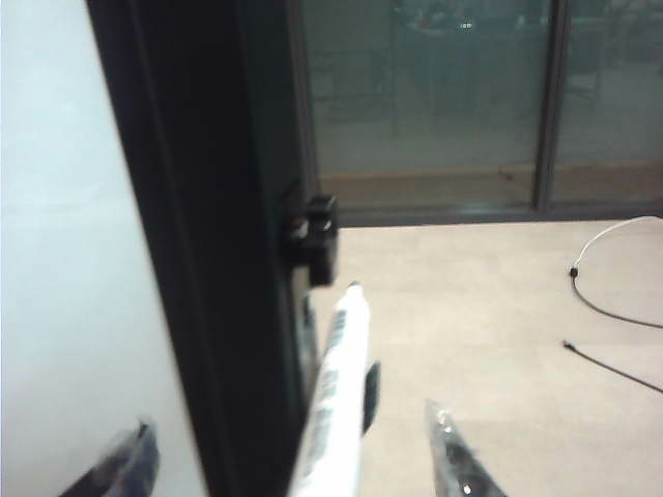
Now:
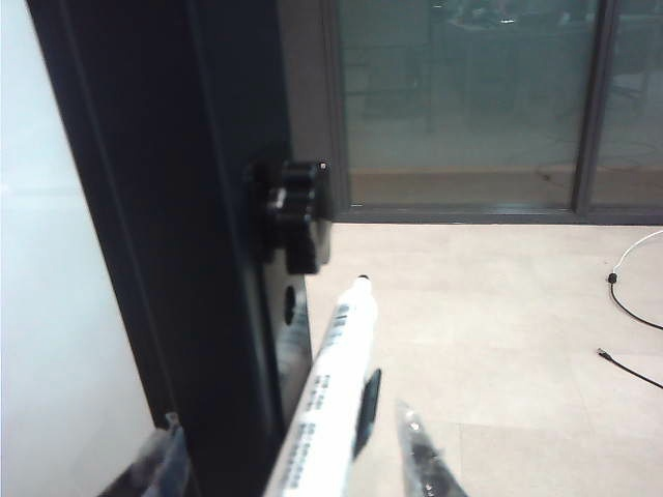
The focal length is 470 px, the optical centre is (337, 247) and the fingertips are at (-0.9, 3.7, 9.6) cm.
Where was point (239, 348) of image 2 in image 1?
[273, 348]
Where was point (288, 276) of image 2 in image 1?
[307, 289]
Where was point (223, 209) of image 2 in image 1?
[266, 239]
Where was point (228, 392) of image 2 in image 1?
[264, 383]
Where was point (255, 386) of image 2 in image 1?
[285, 377]
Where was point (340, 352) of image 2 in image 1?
[343, 350]
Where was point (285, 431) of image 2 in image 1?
[305, 417]
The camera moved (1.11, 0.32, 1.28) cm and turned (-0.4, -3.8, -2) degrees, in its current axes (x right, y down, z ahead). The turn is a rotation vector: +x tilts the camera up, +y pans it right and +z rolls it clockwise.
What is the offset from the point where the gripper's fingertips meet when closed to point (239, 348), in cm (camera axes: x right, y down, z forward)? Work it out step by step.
In image 1: (273, 348)
Lens distortion: small
With the camera's turn undone = (273, 348) rotated by (0.4, 3.8, 2) degrees = (301, 342)
Parallax in x = 301 − 239 = 62 px
Pixels from centre = 301 − 337 = -36 px
Depth = (focal length × move right − pixels from centre × move ahead) / parallax = (470 × 1.11 − (-36) × 1.28) / 62 = (521.7 − (-46.08)) / 62 = 567.78 / 62 = 9.2 cm
Right of the camera = (x − centre x) × depth / focal length = (239 − 337) × 9.2 / 470 = -1.9 cm
Down from the camera = (y − centre y) × depth / focal length = (348 − 247) × 9.2 / 470 = 2.0 cm
Offset = (right, down, depth) − fingertips = (-1.9, 2.0, 9.2) − (-0.9, 3.7, 9.6) = (-1.0, -1.7, -0.4) cm
Between the fingers? maybe
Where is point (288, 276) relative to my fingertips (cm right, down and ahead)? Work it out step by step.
In image 1: (307, 289)
Lens distortion: small
With the camera's turn undone = (307, 289) rotated by (0.4, 3.8, 2) degrees = (337, 285)
Parallax in x = 337 − 288 = 49 px
Pixels from centre = 337 − 337 = 0 px
Depth = (focal length × move right − pixels from centre × move ahead) / parallax = (470 × 1.11 − 0 × 1.28) / 49 = (521.7 − 0) / 49 = 521.7 / 49 = 10.6 cm
Right of the camera = (x − centre x) × depth / focal length = (288 − 337) × 10.6 / 470 = -1.1 cm
Down from the camera = (y − centre y) × depth / focal length = (276 − 247) × 10.6 / 470 = 0.7 cm
Offset = (right, down, depth) − fingertips = (-1.1, 0.7, 10.6) − (-0.9, 3.7, 9.6) = (-0.2, -3.0, 1.0) cm
Between the fingers? no
